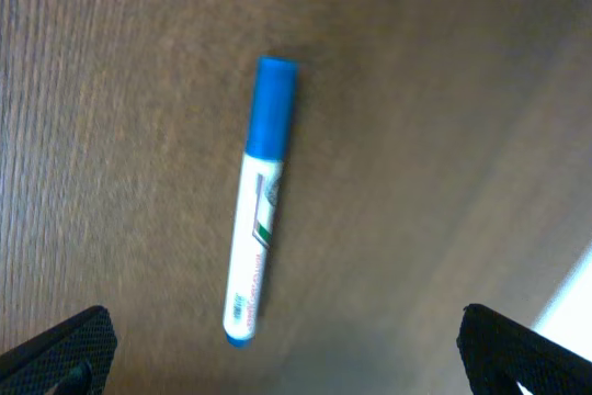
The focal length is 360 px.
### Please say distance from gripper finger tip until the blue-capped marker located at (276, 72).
Around 91 mm, I'd say.

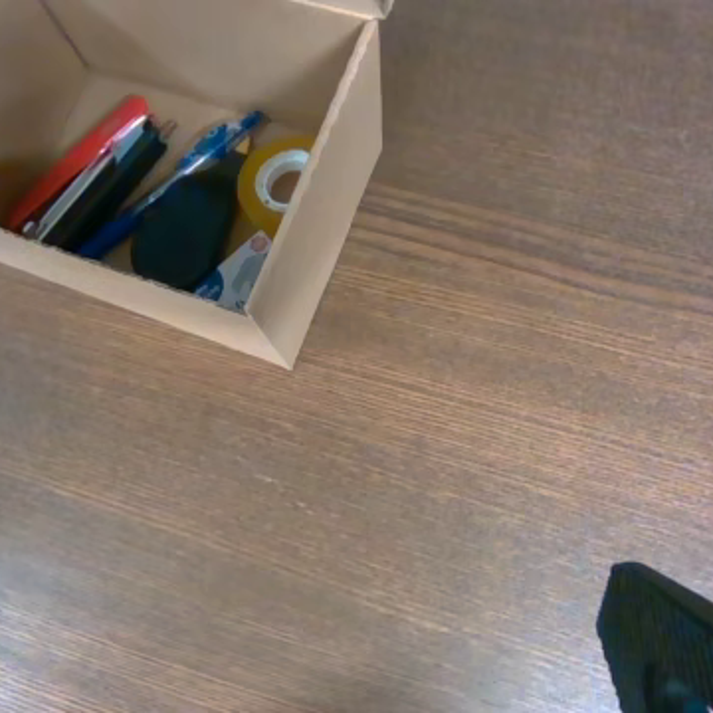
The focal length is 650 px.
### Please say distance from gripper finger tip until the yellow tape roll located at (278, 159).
Around 282 mm, I'd say.

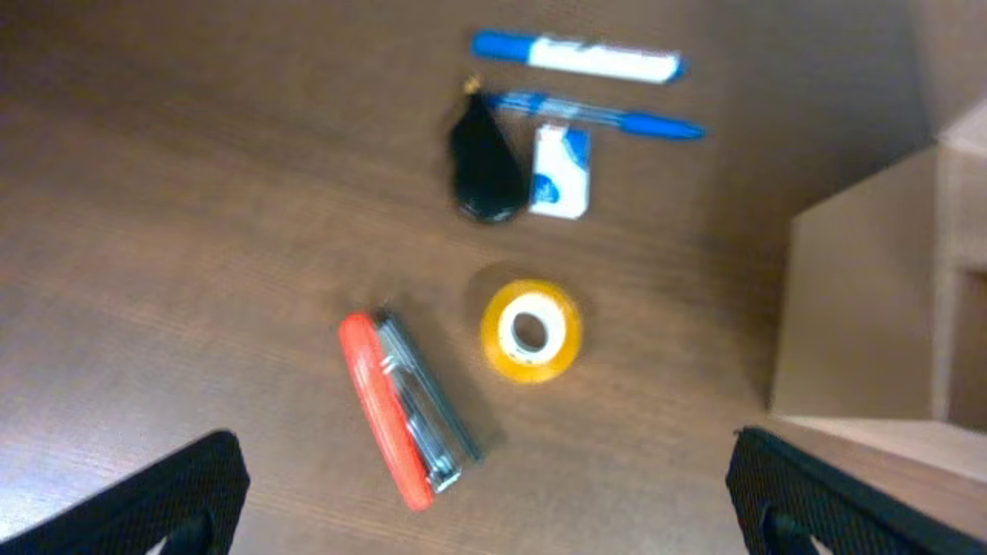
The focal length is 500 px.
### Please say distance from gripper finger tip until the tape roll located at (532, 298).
Around 186 mm, I'd say.

